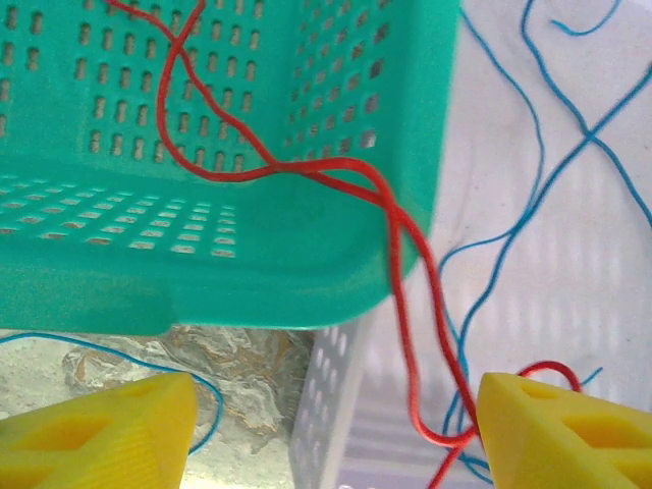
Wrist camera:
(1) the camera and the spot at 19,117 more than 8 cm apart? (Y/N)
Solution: Y
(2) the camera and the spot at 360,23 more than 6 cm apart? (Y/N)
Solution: Y
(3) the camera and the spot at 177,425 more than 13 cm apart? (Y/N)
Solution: N
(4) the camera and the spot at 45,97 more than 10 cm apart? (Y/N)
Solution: Y
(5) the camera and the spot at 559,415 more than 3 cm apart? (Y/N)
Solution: Y
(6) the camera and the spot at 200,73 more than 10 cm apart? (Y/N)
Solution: Y
